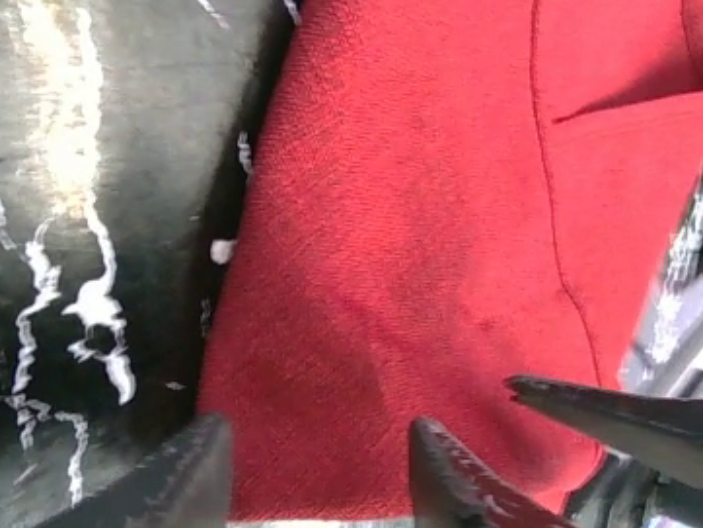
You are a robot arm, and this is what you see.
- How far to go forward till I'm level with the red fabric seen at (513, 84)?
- Approx. 4.4 in.
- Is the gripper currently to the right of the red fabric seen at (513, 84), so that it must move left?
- No.
